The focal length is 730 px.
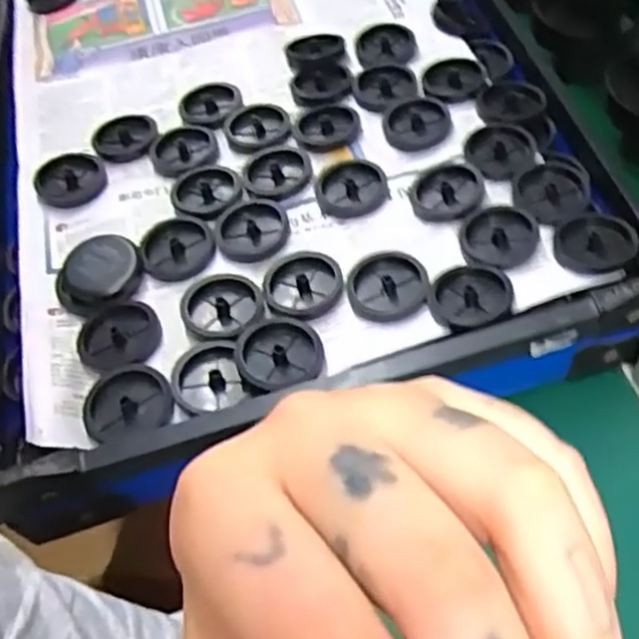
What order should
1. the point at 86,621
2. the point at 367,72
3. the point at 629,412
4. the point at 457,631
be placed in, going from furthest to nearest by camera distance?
the point at 367,72, the point at 629,412, the point at 86,621, the point at 457,631

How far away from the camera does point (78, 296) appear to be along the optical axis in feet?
1.640

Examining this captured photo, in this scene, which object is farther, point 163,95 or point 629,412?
point 163,95

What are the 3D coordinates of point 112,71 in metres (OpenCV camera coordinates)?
(-0.182, -0.219, 0.651)

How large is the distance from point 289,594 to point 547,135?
505 millimetres

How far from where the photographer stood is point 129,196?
1.853 ft

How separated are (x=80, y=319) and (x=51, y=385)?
0.056 m

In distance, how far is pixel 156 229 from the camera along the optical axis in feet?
1.751

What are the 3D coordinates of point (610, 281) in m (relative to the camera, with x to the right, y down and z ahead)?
(0.184, -0.024, 0.447)

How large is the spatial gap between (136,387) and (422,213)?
225 mm

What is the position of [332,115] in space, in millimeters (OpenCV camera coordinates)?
(11, -165, 581)

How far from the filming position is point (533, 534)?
0.391ft

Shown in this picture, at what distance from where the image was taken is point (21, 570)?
0.979 feet

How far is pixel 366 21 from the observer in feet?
2.138

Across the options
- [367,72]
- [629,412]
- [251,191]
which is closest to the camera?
[629,412]

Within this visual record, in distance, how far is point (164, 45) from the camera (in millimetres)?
664

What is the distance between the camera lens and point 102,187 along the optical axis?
57.6cm

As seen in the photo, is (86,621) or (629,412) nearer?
(86,621)

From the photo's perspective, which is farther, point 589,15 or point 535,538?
point 589,15

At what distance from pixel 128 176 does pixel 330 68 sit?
192mm

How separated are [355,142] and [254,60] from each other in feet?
0.463

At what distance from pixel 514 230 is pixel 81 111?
0.371 meters

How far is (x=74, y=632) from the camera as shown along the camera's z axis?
0.299 metres
